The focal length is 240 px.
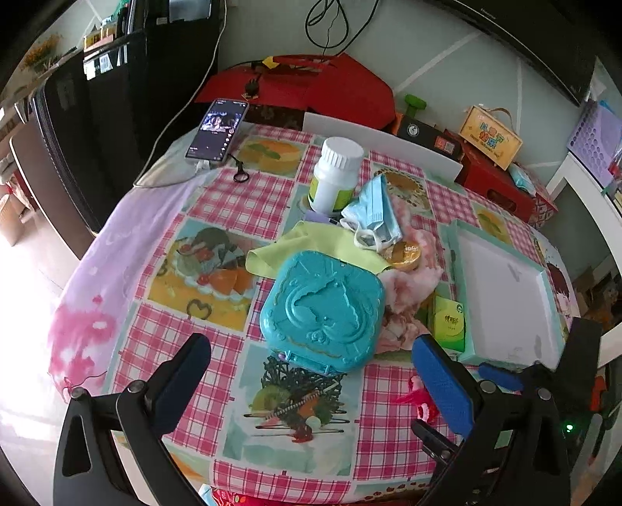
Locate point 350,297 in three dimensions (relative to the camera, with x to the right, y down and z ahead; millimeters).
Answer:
(27, 20, 160)

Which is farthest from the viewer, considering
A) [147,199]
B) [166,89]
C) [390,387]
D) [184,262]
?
[166,89]

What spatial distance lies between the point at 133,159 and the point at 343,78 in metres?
0.62

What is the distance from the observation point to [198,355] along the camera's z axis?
0.09m

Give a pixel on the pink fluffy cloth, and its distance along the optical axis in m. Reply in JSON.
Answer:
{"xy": [412, 288], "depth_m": 0.210}

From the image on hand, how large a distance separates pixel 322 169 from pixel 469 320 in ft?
0.82

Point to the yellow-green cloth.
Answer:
[307, 245]

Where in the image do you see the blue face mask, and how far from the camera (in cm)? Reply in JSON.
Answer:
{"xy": [375, 216], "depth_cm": 24.4}

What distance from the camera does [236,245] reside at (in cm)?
27.2

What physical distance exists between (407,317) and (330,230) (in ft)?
0.42

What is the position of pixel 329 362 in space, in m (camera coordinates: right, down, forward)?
(0.012, 0.059, 0.141)

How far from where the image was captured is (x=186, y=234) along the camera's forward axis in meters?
0.26

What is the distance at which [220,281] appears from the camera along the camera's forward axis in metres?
0.24

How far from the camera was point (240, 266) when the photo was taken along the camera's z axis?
0.26 meters

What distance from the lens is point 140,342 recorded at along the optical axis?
0.617ft

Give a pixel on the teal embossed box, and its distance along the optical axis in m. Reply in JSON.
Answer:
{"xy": [321, 308], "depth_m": 0.155}

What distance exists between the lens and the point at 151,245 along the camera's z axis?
24.3 cm

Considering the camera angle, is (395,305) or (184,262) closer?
(395,305)

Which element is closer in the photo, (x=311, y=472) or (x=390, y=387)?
(x=311, y=472)

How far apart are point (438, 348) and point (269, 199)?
11.59 inches

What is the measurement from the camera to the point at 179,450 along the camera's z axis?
142mm
